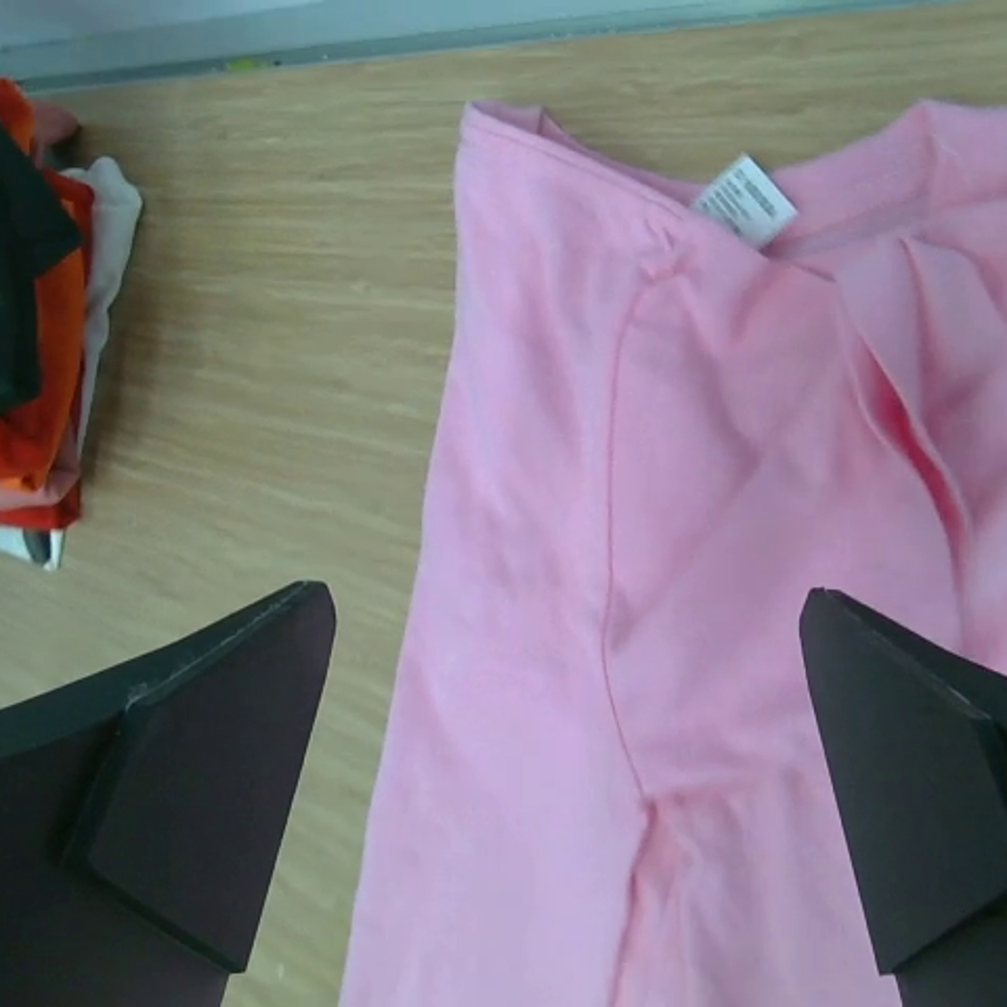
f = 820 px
### Can the camera see the small white neck tag right now?
Yep.

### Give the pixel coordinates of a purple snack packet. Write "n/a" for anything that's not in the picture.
n/a

